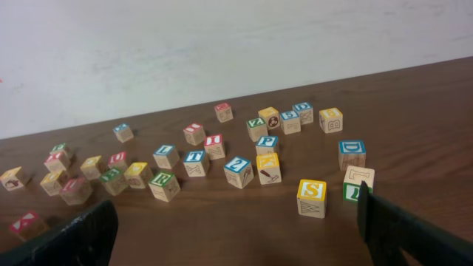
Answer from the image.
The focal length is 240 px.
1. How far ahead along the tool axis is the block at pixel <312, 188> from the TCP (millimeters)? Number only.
154
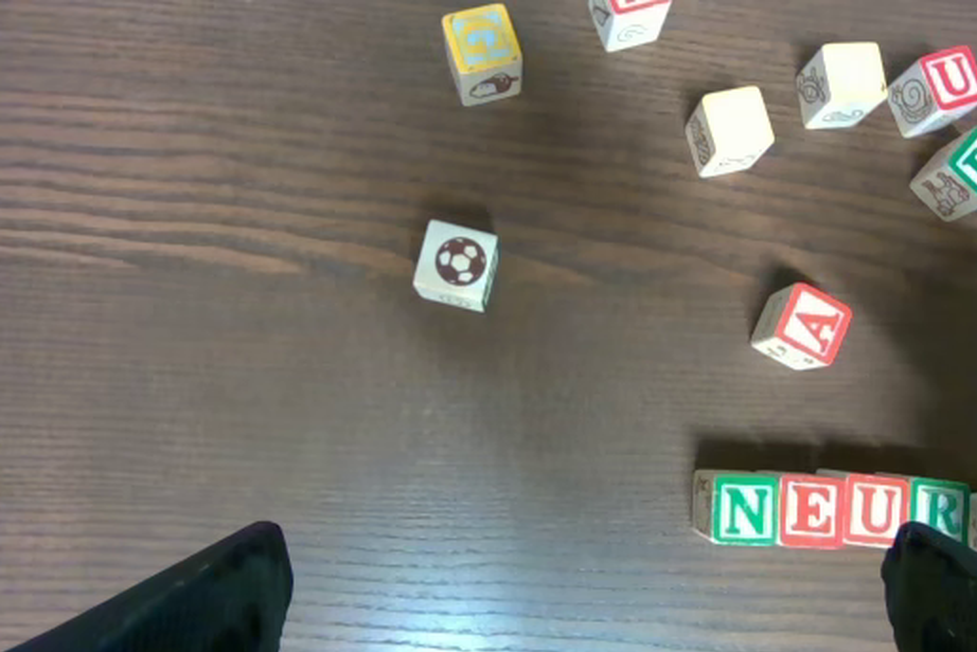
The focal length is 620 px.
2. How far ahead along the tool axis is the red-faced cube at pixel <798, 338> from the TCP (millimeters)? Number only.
180
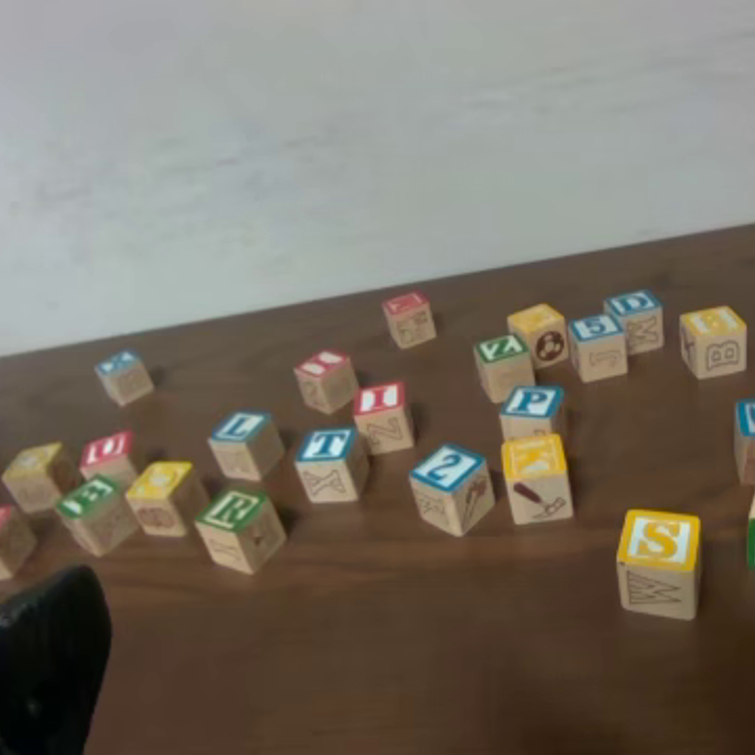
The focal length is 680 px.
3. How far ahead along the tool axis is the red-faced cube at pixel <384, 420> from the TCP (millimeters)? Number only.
284
